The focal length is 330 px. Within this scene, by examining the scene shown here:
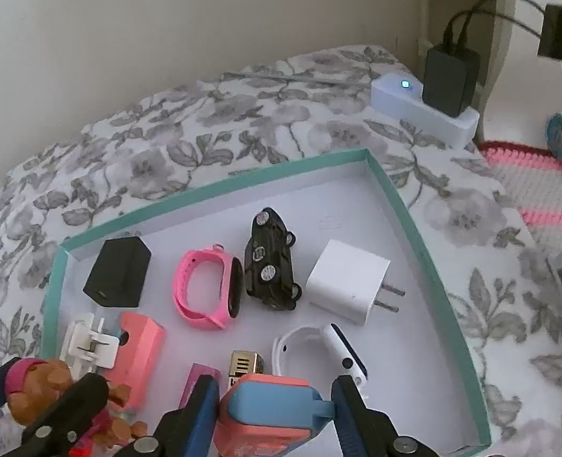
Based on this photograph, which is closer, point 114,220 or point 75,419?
point 75,419

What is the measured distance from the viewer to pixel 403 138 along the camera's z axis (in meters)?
0.304

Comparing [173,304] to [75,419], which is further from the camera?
[173,304]

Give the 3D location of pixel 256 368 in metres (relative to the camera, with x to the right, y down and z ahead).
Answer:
(-0.014, 0.080, 0.175)

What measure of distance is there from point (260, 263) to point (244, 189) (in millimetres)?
86

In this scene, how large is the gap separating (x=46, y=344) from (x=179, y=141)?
241 mm

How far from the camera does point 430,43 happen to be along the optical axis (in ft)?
1.442

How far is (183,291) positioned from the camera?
22.8 cm

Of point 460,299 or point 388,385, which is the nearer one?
point 388,385

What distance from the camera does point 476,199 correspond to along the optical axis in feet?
0.814

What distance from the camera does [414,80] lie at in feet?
1.052

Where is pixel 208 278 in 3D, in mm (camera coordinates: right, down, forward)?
(-54, 36, 237)

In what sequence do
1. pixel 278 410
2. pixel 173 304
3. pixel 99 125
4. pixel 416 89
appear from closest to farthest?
pixel 278 410
pixel 173 304
pixel 416 89
pixel 99 125

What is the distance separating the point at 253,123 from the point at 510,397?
346mm

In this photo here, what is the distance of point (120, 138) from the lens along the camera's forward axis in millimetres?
401

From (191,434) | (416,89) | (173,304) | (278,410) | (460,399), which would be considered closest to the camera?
(191,434)

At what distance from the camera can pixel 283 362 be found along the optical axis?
18.3 centimetres

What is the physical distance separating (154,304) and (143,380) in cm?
6.2

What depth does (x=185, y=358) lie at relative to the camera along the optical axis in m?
0.202

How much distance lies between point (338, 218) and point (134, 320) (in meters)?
0.168

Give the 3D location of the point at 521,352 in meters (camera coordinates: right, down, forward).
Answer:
(0.166, 0.074, 0.167)

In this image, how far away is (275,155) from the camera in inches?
12.30

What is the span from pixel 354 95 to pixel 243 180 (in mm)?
195
